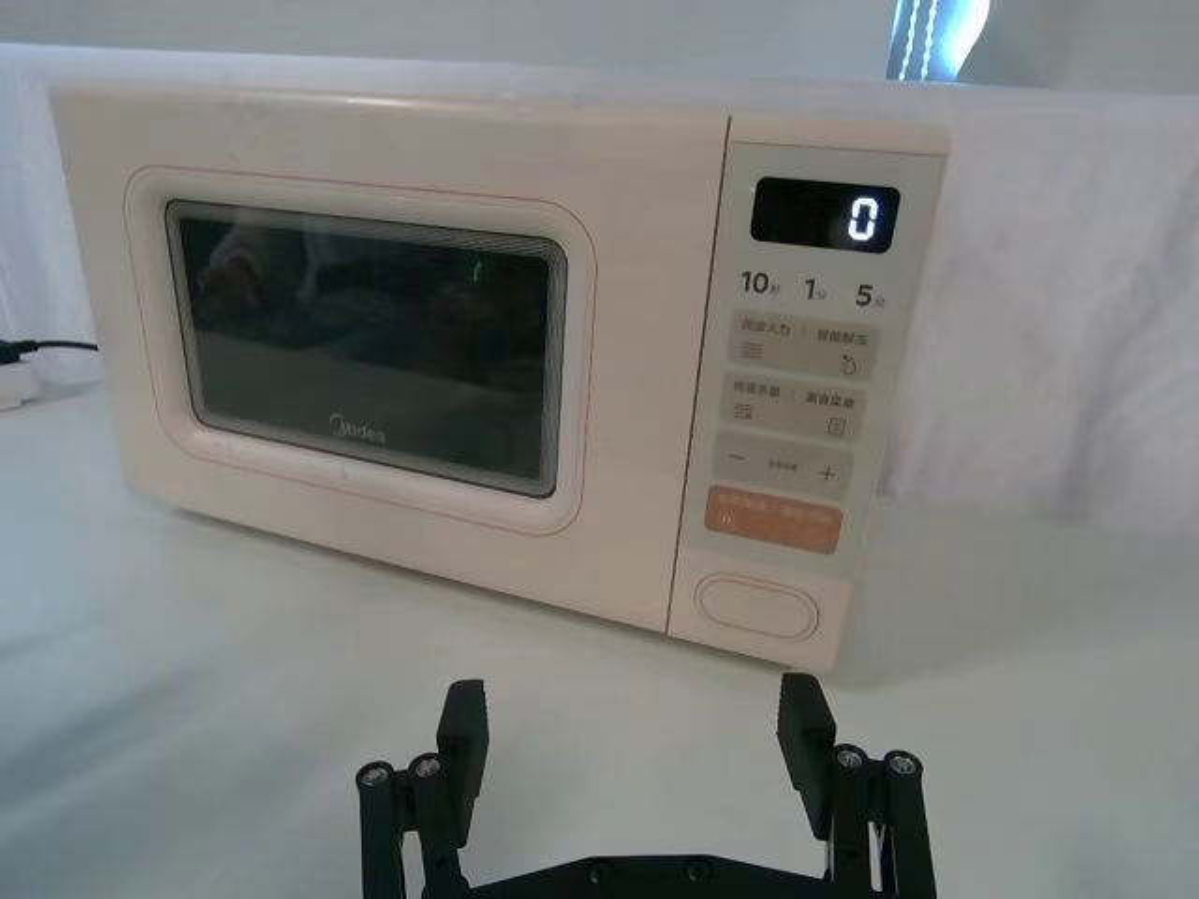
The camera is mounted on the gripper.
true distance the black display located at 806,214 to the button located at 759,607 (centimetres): 18
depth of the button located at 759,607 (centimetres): 35
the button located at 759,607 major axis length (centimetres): 6
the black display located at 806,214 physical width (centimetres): 2
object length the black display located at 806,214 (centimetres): 5
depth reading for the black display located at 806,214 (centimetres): 28
